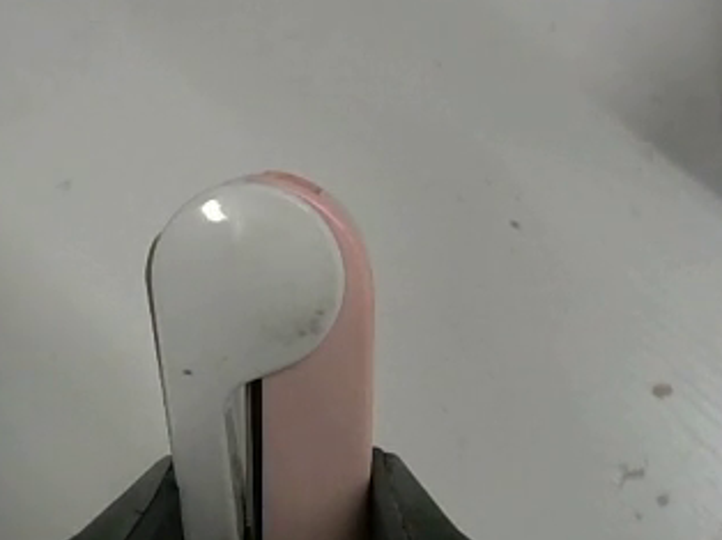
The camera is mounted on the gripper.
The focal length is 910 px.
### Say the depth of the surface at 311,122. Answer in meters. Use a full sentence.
The depth of the surface at 311,122 is 0.328 m.

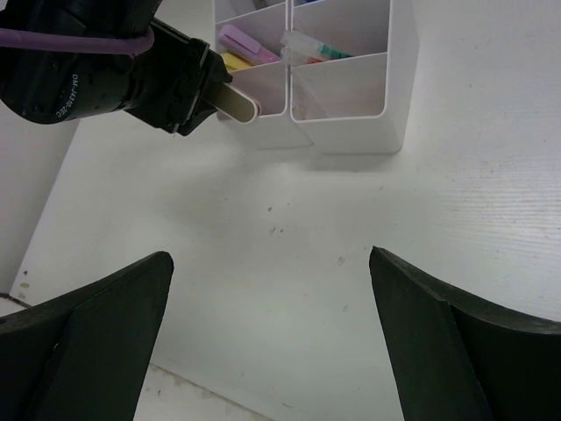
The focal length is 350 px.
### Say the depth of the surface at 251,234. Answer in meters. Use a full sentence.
The depth of the surface at 251,234 is 0.404 m.

